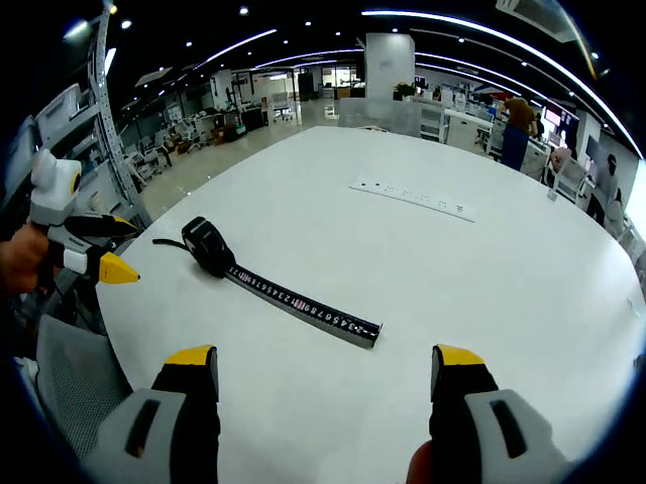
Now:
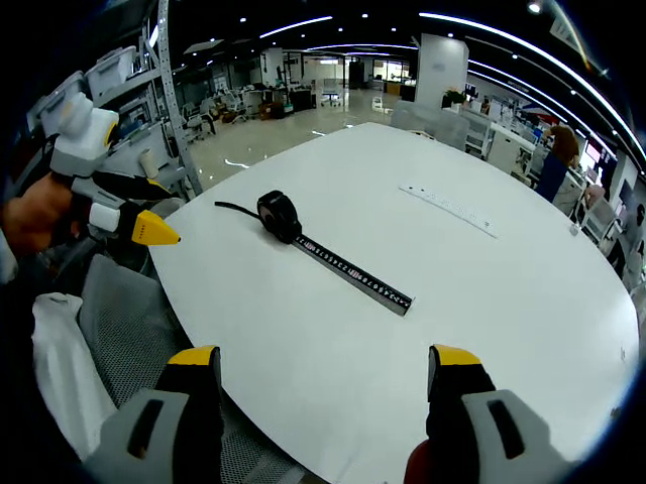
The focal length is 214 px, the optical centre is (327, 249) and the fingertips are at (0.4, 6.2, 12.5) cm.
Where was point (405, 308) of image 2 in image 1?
[372, 339]
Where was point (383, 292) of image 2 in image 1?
[339, 324]
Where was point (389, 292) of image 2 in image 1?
[347, 322]
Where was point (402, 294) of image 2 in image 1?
[365, 322]
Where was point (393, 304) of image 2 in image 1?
[354, 336]
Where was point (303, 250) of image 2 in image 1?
[238, 283]
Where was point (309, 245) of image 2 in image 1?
[244, 276]
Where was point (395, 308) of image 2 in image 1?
[358, 340]
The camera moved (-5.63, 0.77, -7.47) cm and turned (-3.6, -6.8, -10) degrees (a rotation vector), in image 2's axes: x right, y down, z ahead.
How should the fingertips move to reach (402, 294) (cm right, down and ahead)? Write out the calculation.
Match in image 1: (365, 322)
Lens distortion: too large to triangulate
Depth by eye ≈ 30.1 cm
Right of the camera ≈ 11.1 cm
Down from the camera ≈ 6.8 cm
From the fingertips = (right, down, depth) - fingertips = (11.1, 6.8, 30.1) - (0.4, 6.2, 12.5) = (10.7, 0.6, 17.6) cm
Between the fingers? no
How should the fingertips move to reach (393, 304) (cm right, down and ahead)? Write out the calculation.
Match in image 1: (354, 336)
Lens distortion: too large to triangulate
Depth by eye ≈ 29.6 cm
Right of the camera ≈ 9.5 cm
Down from the camera ≈ 8.0 cm
From the fingertips = (right, down, depth) - fingertips = (9.5, 8.0, 29.6) - (0.4, 6.2, 12.5) = (9.1, 1.8, 17.1) cm
Between the fingers? no
